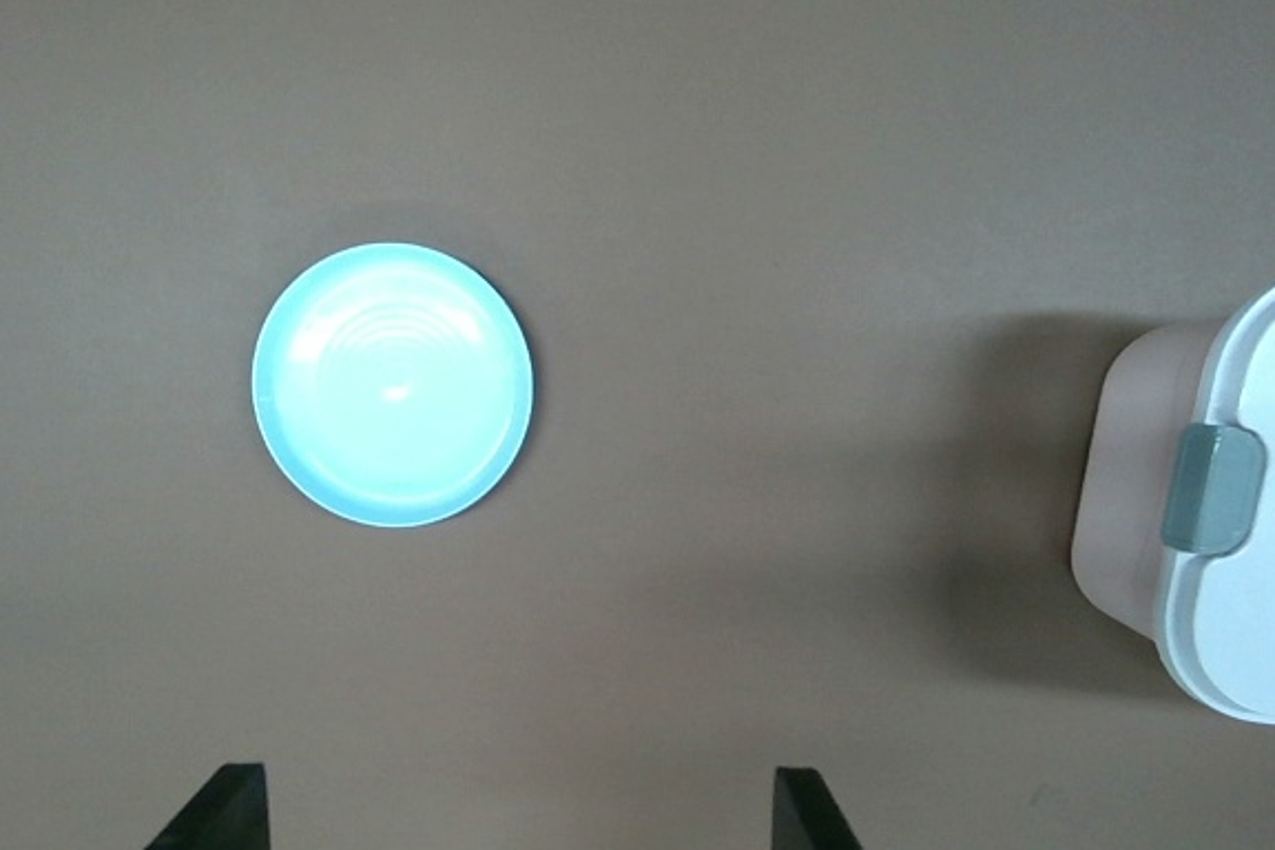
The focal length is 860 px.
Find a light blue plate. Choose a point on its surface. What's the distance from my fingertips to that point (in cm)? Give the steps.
Where the fingertips would meet: pixel (519, 816), depth: about 16.4 cm
Light blue plate: pixel (392, 366), depth: about 57.6 cm
Forward = object depth - fingertip depth = 57.6 - 16.4 = 41.2 cm
Right of the fingertips: about -11.1 cm
Down from the fingertips: about -14.7 cm
Total distance = sqrt(forward^2 + right^2 + down^2) = sqrt(41.2^2 + (-11.1)^2 + (-14.7)^2) = 45.1 cm
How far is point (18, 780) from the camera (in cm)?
62.6
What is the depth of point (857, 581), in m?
0.59
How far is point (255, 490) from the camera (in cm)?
59.4
